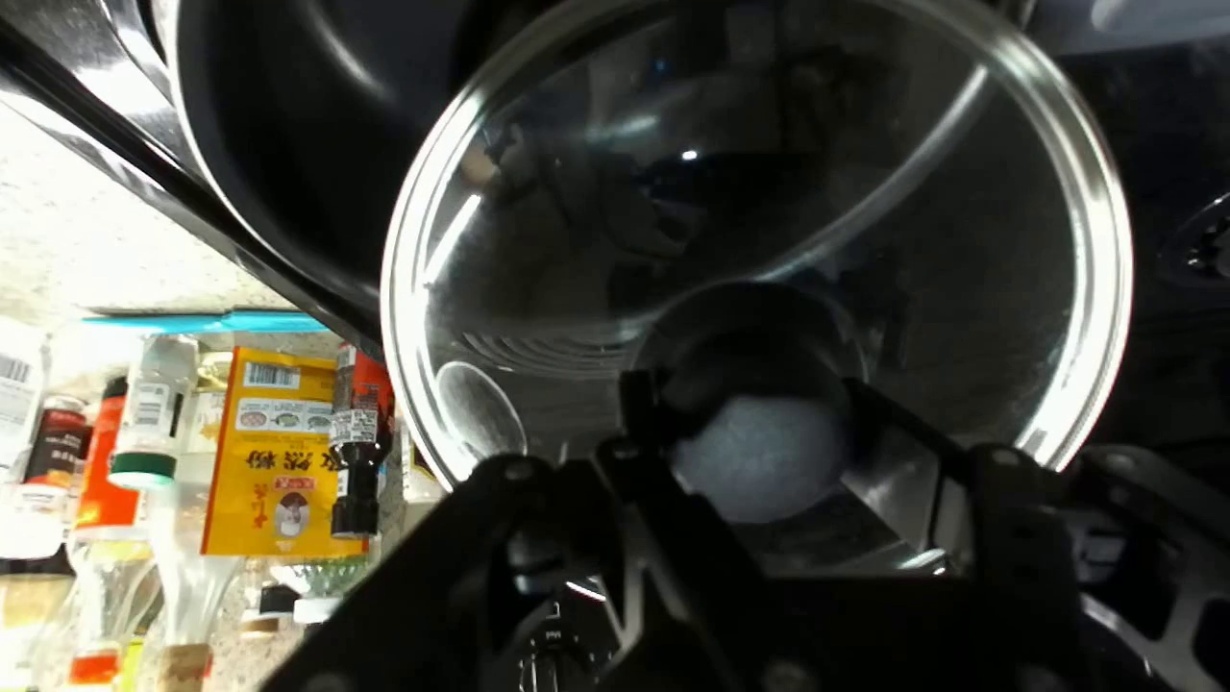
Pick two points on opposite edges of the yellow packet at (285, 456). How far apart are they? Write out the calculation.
Actual size ~ 16.6 cm
Endpoints: (283, 555), (288, 354)
Size in the image = sqrt((288 - 283)**2 + (555 - 354)**2) = 201 px
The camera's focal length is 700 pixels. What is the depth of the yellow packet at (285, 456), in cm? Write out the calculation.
Depth = focal length * actual size / size in the image = 700 * 16.6 / 201 = 57.8 cm
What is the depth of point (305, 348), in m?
0.596
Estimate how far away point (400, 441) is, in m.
0.665
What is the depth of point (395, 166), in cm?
29.9
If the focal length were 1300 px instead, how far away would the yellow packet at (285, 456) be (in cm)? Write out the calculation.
Depth = focal length * actual size / size in the image = 1300 * 16.6 / 201 = 107.4 cm
